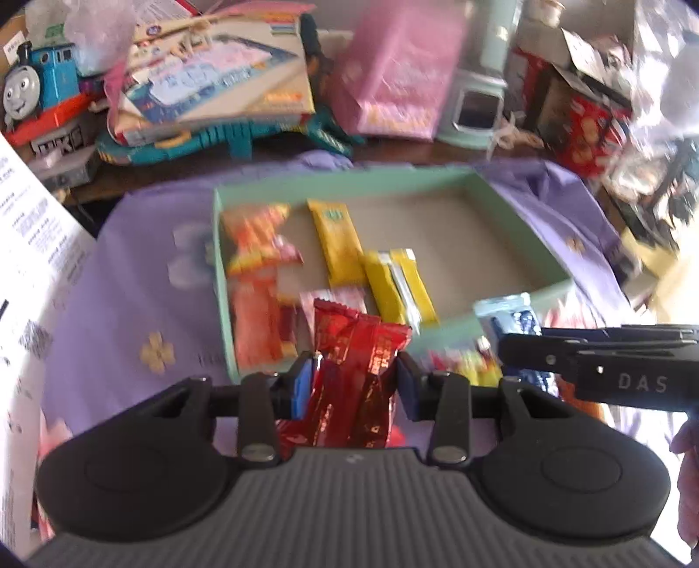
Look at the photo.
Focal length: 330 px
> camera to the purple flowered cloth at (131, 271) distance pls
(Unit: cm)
32.2 cm
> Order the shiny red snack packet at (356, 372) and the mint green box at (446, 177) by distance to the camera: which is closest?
The shiny red snack packet
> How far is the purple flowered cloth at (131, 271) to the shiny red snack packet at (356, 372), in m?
0.324 m
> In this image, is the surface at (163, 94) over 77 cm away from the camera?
No
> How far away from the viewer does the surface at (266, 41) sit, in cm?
42.7 cm
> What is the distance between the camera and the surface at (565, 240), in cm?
48.4 cm
